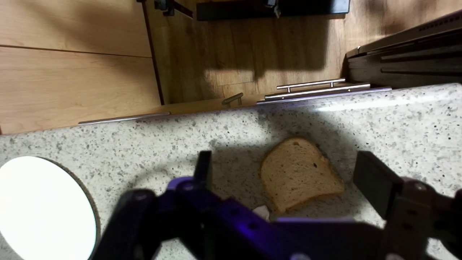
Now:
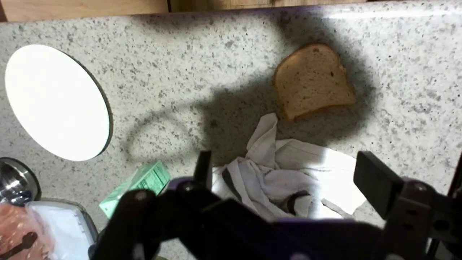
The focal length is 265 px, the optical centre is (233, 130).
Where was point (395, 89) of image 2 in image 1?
hidden
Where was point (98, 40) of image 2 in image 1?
[86, 147]
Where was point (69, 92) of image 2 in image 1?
[55, 199]
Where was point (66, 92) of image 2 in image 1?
[53, 199]
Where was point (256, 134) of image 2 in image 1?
hidden
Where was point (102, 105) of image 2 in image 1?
[88, 210]
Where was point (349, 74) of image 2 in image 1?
[332, 163]
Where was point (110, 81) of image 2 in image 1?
[98, 184]
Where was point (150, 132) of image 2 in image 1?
hidden
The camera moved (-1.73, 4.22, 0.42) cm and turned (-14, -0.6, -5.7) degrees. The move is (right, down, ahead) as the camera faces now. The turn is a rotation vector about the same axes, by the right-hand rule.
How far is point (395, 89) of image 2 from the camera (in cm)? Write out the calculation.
Match in image 1: hidden, so can't triangulate
Estimated depth ≈ 33.4 cm
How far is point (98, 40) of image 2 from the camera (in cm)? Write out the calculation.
Match in image 1: (86, 147)
Lens distortion: small
With the camera's turn undone = (86, 147) rotated by (14, 0.6, 5.7) degrees = (89, 67)
Shift in y = 67 - 40 = 27 px
Pixels from centre = 67 - 130 = -63 px
Depth = (focal length * move down - pixels from centre * move ahead) / shift = (265 * 4.22 - (-63) * 0.42) / 27 = (1118.3 - (-26.46)) / 27 = 1144.76 / 27 = 42.4 cm
